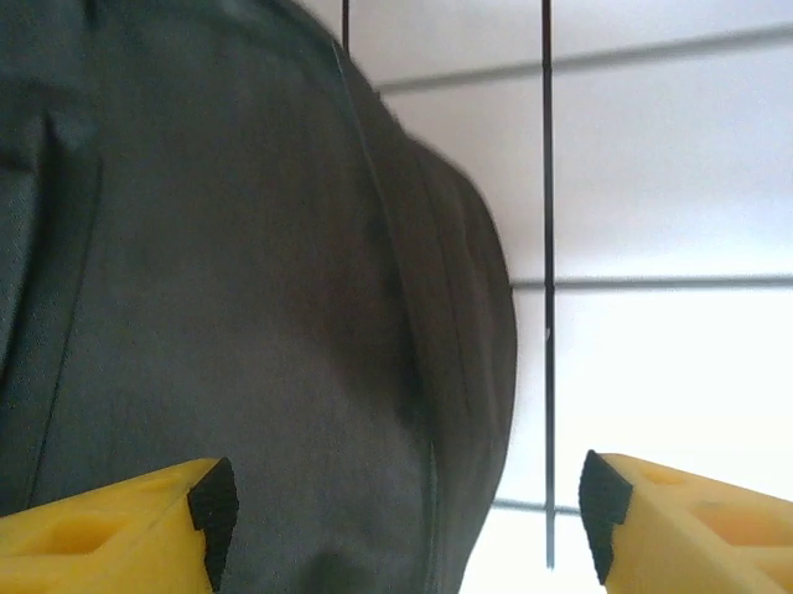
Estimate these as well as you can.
distance, fingertips to the backpack at (249, 311) (mm)	108
